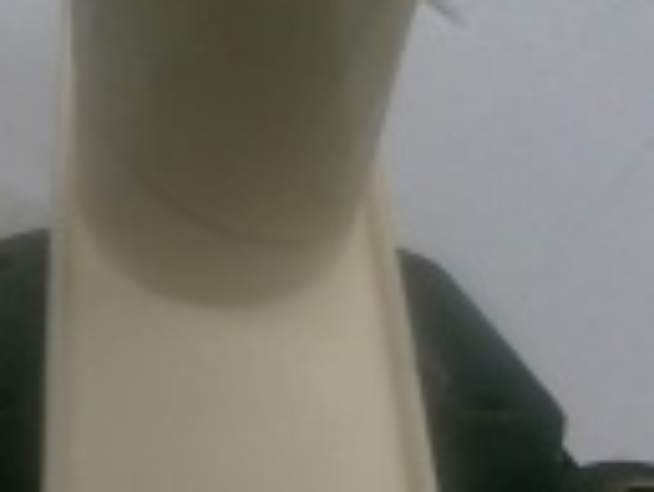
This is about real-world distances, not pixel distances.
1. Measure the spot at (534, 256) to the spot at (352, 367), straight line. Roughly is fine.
16 centimeters
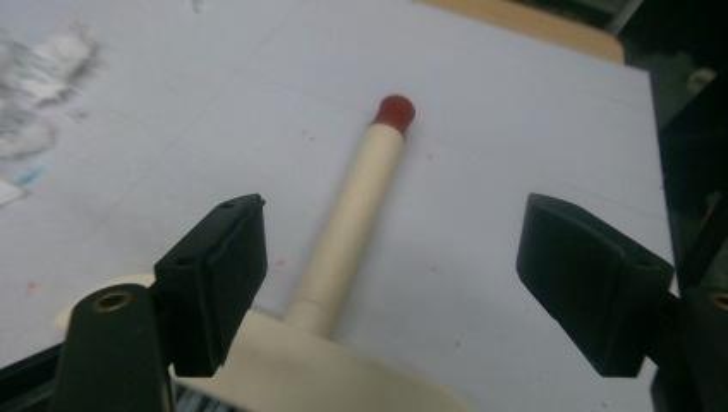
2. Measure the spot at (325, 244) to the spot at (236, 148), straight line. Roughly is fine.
8 centimeters
